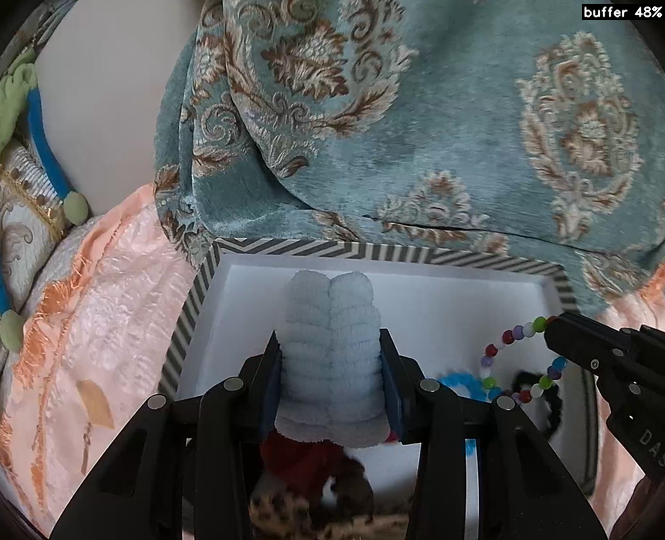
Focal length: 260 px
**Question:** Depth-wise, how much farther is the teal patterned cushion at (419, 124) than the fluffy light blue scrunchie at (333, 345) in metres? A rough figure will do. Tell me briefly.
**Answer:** by 0.10 meters

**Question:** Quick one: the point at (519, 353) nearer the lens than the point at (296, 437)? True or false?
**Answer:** False

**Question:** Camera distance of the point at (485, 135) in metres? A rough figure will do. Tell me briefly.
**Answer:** 0.18 meters, roughly.

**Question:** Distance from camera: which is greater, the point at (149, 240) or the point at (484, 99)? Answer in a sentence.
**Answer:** The point at (149, 240) is further.

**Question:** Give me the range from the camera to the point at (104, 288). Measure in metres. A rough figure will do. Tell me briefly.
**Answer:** Close to 0.21 meters.

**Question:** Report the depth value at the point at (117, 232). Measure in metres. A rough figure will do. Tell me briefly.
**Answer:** Maybe 0.25 meters.

